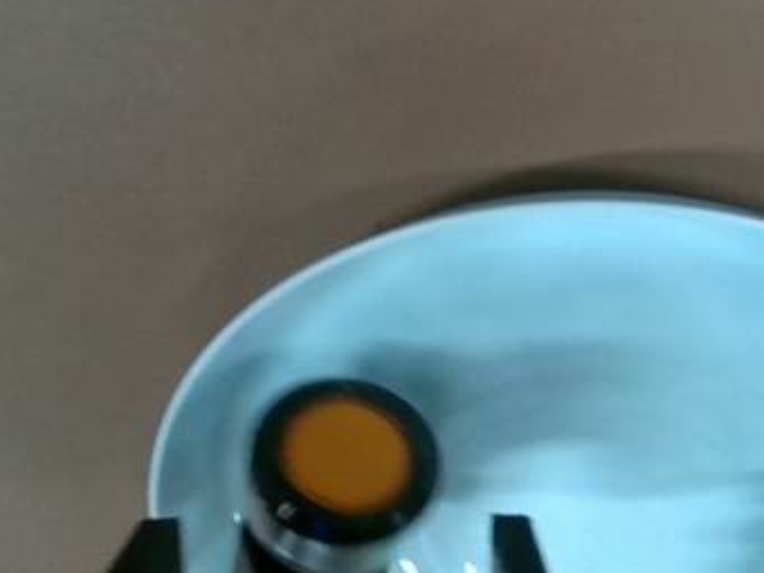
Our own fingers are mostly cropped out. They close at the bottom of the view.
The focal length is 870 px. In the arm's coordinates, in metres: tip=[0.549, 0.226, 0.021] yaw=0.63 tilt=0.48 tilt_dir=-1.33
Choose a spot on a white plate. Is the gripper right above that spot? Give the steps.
White plate: at (628, 367)
Going straight down, the gripper lands at: (339, 559)
Gap right in the image ≈ 0.050 m
Gap up in the image ≈ 0.030 m
Image right, in the arm's axes = (cos(yaw), sin(yaw)) = (cos(0.63), sin(0.63)) = (0.808, 0.589)
Image up, in the arm's axes = (-sin(yaw), cos(yaw)) = (-0.589, 0.808)
Move = gap right × image right + gap up × image up = 0.050 × (0.808, 0.589) + 0.030 × (-0.589, 0.808) = (0.023, 0.054) m
New position = tip + move = (0.549, 0.226) + (0.023, 0.054) = (0.572, 0.280) m
Length of the move = √(0.023² + 0.054²) = 0.059 m
Lined up (within 0.02 m)? 0.059 ≥ 0.02, so no
